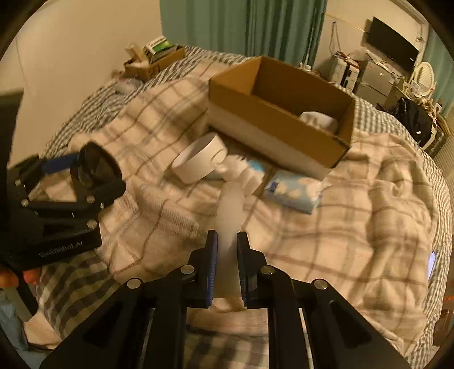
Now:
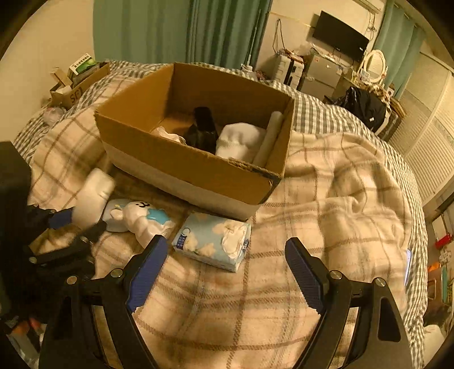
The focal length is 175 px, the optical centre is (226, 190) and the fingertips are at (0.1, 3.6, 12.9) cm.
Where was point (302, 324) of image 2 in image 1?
[357, 260]
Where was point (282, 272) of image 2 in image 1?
[344, 220]
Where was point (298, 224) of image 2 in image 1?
[355, 191]
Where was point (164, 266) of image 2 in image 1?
[258, 205]
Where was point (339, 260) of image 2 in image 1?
[382, 220]
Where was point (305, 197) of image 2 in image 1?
[359, 176]
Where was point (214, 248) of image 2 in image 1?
[300, 193]
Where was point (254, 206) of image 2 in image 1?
[327, 169]
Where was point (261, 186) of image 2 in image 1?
[336, 151]
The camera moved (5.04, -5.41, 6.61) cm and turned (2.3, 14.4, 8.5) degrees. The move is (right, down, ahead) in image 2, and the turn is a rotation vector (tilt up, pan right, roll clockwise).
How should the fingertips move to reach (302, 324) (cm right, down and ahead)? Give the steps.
In image 1: (357, 260)
Lens distortion: too large to triangulate
Depth by eye: about 11.4 cm
Right of the camera: about 6.9 cm
Down from the camera: about 12.2 cm
From the fingertips = (right, down, depth) - fingertips = (6.9, 12.2, 11.4) - (0.1, 3.6, 12.9) = (6.8, 8.6, -1.5) cm
Between the fingers? no
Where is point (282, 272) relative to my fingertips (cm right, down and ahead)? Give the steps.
In image 1: (344, 220)
Lens distortion: too large to triangulate
Depth by eye: about 15.8 cm
Right of the camera: about 5.7 cm
Down from the camera: about 8.3 cm
From the fingertips = (right, down, depth) - fingertips = (5.7, 8.3, 15.8) - (0.1, 3.6, 12.9) = (5.6, 4.7, 2.9) cm
Between the fingers? no
